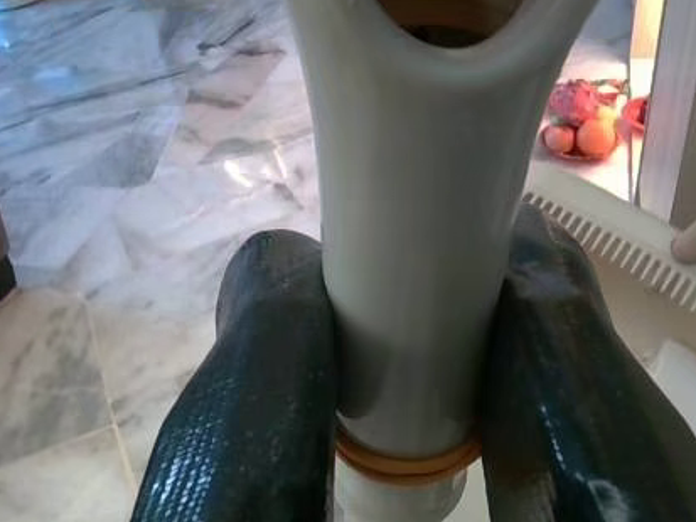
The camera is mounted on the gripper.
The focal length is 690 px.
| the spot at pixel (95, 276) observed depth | 136.6 centimetres |
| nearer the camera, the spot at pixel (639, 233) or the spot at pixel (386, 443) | the spot at pixel (386, 443) |
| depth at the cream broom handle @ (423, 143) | 6.0 centimetres |
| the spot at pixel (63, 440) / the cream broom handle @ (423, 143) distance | 113.5 centimetres |
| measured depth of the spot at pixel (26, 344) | 124.6 centimetres |
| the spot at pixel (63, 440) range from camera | 106.7 centimetres |
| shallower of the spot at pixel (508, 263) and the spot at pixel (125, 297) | the spot at pixel (508, 263) |
